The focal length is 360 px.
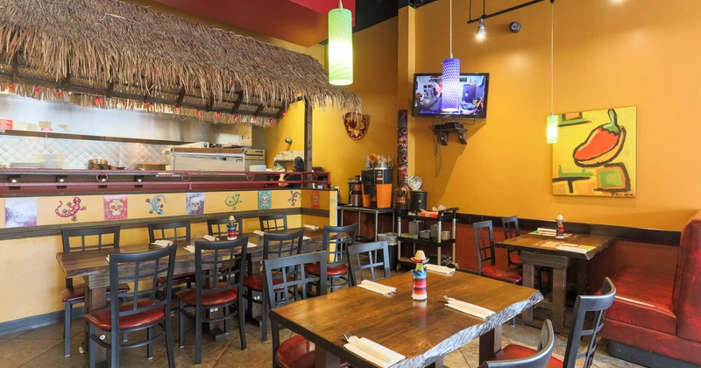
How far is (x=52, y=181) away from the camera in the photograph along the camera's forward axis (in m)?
4.17

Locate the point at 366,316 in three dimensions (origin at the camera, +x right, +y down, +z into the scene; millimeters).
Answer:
(86, 701, 1904)

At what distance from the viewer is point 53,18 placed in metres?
4.06

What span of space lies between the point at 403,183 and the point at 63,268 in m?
4.79

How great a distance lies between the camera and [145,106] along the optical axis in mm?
5840

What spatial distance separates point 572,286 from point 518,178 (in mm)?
1604

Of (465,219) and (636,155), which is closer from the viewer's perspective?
(636,155)

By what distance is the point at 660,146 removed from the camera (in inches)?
164

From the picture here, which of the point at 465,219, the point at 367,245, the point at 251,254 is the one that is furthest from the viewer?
the point at 465,219

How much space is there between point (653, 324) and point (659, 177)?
6.58 feet

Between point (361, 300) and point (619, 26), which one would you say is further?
point (619, 26)

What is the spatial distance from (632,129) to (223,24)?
6459 mm

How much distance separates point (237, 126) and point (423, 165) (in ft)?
16.5

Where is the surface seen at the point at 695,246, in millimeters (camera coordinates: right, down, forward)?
(2649, 481, 2771)

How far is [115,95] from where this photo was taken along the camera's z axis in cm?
543

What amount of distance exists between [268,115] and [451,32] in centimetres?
371

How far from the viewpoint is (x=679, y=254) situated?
3.06 metres

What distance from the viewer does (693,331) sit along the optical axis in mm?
2791

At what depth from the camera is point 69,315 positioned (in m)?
3.24

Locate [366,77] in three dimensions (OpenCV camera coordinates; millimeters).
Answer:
(342, -2245, 7605)

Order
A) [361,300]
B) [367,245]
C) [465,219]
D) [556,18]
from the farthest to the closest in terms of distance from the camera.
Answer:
[465,219] > [556,18] > [367,245] > [361,300]

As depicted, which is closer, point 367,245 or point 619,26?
point 367,245

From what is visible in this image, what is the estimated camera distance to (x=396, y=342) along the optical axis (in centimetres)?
161
